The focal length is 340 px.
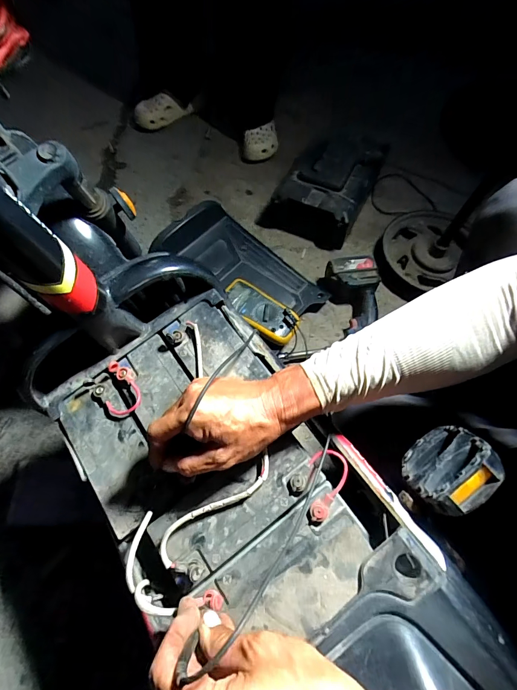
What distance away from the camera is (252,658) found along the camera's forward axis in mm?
222

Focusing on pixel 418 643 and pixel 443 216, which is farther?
pixel 443 216

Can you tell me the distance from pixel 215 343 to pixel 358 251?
2.015ft

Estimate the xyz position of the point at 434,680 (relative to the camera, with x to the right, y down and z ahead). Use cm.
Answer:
(12.4, 23.5, 23.9)

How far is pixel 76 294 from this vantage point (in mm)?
323

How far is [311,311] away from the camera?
31.39 inches

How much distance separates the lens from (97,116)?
3.262ft

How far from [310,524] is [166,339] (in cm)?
25.6

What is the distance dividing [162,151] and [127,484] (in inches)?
38.29

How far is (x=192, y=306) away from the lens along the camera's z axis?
42.5 centimetres

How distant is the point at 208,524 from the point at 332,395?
0.586ft

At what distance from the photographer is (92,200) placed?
1.454 ft

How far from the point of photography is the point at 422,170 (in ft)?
3.004

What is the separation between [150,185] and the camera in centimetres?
95.4

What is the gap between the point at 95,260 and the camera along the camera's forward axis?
1.513ft

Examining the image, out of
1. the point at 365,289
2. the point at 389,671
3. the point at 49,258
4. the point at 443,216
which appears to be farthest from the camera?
the point at 443,216

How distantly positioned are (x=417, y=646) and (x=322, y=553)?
89mm

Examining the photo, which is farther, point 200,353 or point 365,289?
point 365,289

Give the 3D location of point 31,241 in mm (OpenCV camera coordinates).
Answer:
(-189, -86, 283)

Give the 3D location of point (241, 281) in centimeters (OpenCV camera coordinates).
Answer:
(-3.6, -13.8, 74.2)

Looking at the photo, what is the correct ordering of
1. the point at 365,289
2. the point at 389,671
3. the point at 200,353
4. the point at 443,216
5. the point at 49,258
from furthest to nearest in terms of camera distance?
the point at 443,216
the point at 365,289
the point at 200,353
the point at 49,258
the point at 389,671

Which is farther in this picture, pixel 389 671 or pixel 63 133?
pixel 63 133

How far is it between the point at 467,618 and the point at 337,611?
0.318 feet
